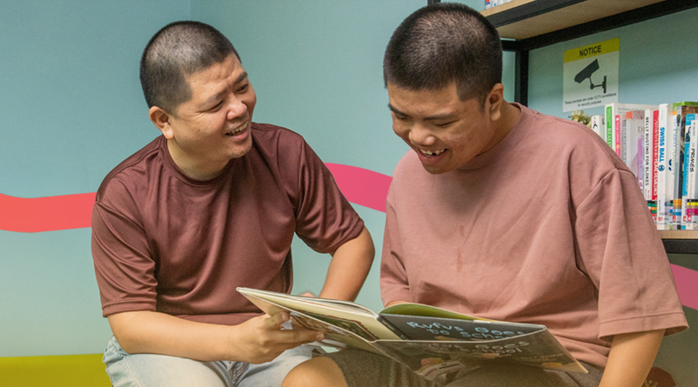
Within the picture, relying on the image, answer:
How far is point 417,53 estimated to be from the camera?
86 cm

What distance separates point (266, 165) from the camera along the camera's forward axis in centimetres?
129

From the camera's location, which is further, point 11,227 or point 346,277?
point 11,227

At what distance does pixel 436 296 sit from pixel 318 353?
0.24 m

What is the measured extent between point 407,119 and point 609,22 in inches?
39.6

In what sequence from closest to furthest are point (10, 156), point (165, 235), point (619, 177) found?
point (619, 177)
point (165, 235)
point (10, 156)

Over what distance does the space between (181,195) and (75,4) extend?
5.94ft

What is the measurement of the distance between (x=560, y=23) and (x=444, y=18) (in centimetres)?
95

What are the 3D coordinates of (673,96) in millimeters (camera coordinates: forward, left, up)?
(1453, -841, 253)

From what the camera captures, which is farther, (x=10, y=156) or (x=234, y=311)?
(x=10, y=156)

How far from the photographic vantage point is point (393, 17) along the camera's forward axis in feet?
6.93

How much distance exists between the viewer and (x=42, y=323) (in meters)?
2.43

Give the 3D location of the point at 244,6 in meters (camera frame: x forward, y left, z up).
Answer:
(2.79, 0.52, 0.93)

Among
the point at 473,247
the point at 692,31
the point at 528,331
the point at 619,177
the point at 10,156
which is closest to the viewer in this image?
the point at 528,331

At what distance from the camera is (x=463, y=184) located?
1023 millimetres

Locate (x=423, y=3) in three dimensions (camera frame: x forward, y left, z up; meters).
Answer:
(2.03, -0.27, 0.69)

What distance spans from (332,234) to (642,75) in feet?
3.21

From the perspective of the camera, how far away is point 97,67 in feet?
8.47

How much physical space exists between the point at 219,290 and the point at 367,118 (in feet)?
4.01

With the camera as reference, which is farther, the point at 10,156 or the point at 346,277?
the point at 10,156

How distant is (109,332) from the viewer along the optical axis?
2.59 m

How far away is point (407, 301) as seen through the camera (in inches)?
43.7

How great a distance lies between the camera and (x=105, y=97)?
8.57ft
